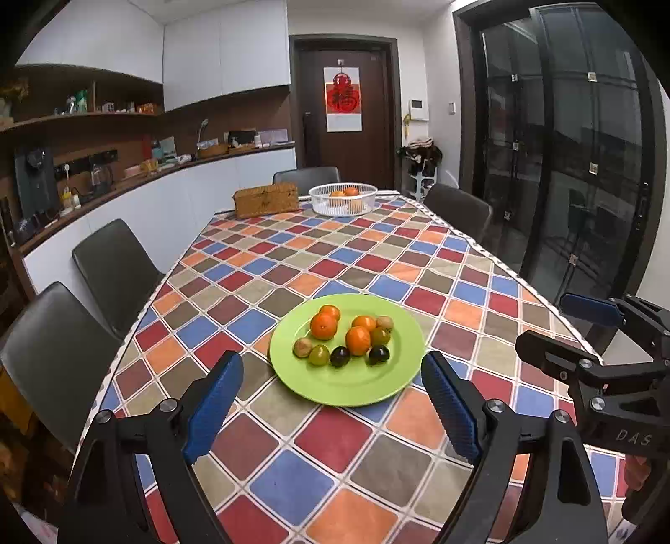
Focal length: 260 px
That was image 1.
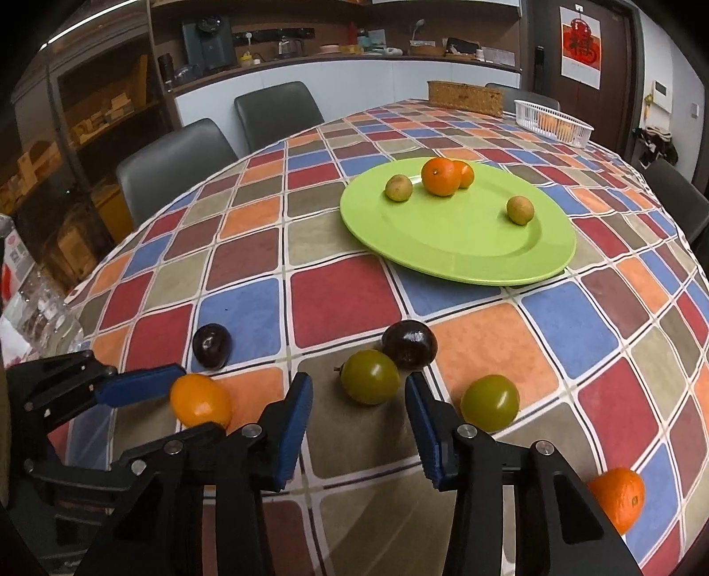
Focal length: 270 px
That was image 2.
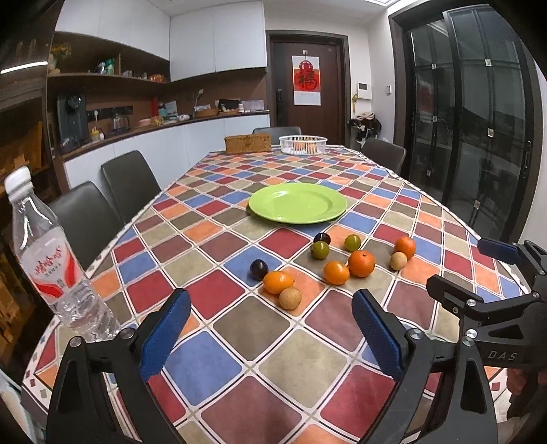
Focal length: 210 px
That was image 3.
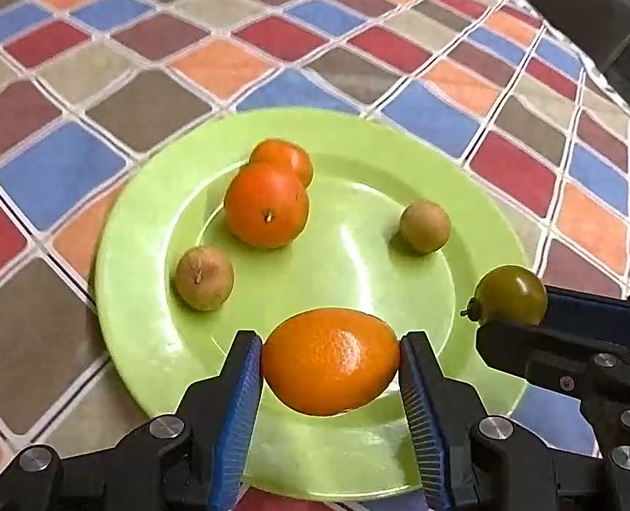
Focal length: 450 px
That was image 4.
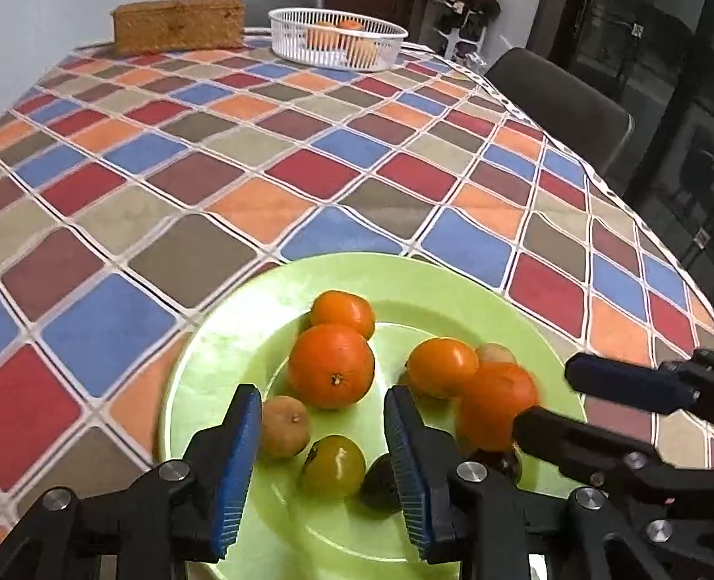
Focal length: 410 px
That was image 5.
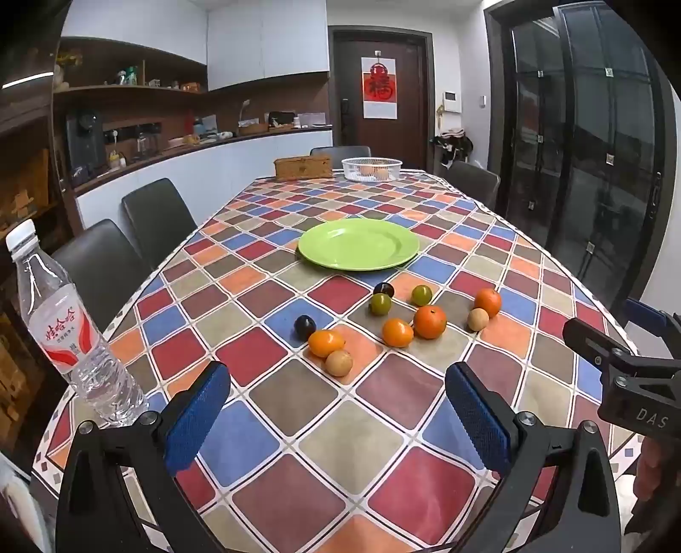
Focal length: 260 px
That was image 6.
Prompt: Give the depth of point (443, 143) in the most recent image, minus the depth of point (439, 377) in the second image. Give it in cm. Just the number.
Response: 179.8

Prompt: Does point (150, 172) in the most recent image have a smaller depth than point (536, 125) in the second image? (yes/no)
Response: No

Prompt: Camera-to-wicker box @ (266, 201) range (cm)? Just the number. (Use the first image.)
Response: 94.2

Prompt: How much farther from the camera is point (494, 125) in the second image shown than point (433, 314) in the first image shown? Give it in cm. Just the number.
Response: 11.4

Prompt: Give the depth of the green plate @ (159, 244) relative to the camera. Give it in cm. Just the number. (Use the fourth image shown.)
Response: 20.6

